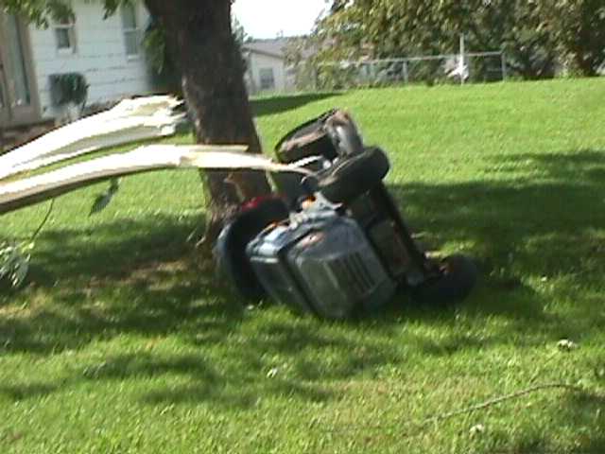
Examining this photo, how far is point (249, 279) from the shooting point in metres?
6.66

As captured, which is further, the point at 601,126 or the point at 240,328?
the point at 601,126

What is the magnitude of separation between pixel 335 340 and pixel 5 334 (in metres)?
2.03

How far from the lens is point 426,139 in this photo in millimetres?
14953

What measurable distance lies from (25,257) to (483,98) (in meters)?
18.2

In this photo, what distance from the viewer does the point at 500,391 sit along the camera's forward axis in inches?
198

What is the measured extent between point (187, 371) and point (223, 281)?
1682 millimetres

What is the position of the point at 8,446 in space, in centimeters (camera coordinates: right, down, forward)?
(-125, 93, 486)

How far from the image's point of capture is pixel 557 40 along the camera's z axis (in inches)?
1183

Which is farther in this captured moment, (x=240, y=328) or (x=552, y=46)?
(x=552, y=46)

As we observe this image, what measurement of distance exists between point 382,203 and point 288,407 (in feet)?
5.96

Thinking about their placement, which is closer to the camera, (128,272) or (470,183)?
(128,272)

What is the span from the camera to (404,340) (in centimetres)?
582

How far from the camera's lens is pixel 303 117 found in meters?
18.3

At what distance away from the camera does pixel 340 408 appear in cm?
496

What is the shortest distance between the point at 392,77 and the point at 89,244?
22.5 metres

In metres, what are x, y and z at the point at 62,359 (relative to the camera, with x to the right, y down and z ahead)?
(-1.26, 0.70, 6.03)

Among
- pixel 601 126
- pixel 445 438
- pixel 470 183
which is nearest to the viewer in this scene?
pixel 445 438

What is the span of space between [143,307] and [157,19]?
2447 millimetres

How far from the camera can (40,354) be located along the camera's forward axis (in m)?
6.18

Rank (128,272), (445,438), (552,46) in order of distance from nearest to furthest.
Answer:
(445,438) → (128,272) → (552,46)

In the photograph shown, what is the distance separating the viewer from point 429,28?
92.0 feet

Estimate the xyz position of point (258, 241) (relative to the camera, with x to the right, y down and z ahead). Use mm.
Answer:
(-244, 81, 6348)
